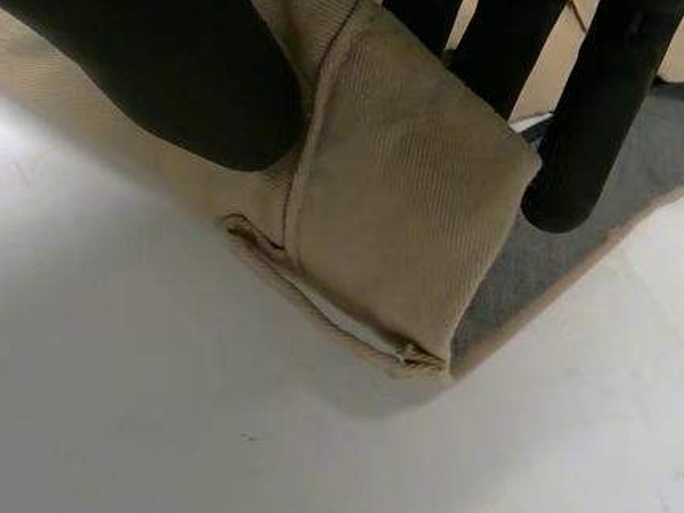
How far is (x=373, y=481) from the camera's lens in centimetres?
15.2

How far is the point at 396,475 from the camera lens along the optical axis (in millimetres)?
154

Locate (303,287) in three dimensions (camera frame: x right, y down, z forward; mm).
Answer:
(-9, 8, 158)

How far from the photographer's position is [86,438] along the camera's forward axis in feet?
0.44

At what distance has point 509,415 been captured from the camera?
17.1cm

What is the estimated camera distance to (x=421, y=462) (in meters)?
0.16

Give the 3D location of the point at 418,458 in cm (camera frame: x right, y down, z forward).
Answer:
(1.9, 4.9, 15.8)

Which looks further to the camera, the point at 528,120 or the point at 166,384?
the point at 528,120

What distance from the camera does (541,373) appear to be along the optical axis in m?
0.18

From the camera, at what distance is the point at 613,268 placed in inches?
8.13

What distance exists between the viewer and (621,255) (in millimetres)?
211

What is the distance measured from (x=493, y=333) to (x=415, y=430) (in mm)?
38

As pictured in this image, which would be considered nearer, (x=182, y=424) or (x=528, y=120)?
(x=182, y=424)

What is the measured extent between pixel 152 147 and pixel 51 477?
7.7 centimetres

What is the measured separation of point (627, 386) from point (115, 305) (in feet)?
0.48

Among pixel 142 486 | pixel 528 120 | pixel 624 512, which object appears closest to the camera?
pixel 142 486

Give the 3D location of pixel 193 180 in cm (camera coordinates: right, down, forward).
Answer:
(-3.6, -1.9, 15.5)

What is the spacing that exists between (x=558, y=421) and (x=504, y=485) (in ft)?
0.08

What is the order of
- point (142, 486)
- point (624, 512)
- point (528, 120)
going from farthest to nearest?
point (528, 120) > point (624, 512) > point (142, 486)

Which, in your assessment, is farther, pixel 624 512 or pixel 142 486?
pixel 624 512

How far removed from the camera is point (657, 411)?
19.1 centimetres

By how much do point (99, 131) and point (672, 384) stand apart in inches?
7.24

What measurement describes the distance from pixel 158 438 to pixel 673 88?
0.25m
